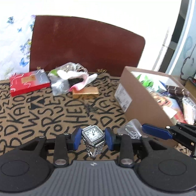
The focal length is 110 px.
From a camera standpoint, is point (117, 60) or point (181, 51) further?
point (181, 51)

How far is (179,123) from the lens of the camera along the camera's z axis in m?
0.160

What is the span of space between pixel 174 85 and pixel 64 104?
18.86 inches

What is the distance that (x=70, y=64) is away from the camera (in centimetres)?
38.2

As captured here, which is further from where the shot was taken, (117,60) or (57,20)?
(117,60)

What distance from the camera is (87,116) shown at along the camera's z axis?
30.3 centimetres

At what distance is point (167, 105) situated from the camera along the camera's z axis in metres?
0.255

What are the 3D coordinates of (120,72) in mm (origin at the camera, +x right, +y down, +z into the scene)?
(114, -128, 538)

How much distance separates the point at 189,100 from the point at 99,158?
1.433ft

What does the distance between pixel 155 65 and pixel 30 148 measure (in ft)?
2.537

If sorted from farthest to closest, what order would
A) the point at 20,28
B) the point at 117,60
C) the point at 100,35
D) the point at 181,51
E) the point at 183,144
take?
the point at 181,51 → the point at 117,60 → the point at 100,35 → the point at 20,28 → the point at 183,144

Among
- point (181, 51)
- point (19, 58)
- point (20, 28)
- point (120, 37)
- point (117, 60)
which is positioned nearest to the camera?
point (20, 28)

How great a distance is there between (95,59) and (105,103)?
0.668 ft

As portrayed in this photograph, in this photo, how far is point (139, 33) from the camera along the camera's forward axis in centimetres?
47.8

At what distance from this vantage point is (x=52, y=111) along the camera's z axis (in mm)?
286

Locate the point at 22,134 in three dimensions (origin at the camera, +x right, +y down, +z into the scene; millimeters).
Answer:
(-174, 83, 206)

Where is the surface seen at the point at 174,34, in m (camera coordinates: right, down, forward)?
(0.576, -0.484, 0.592)

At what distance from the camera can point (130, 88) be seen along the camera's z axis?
311 mm

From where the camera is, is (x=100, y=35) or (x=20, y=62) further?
(x=100, y=35)

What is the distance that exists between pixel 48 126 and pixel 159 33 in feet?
2.350

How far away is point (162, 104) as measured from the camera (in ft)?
0.835

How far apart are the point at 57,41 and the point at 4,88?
252mm

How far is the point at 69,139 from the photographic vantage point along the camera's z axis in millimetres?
97
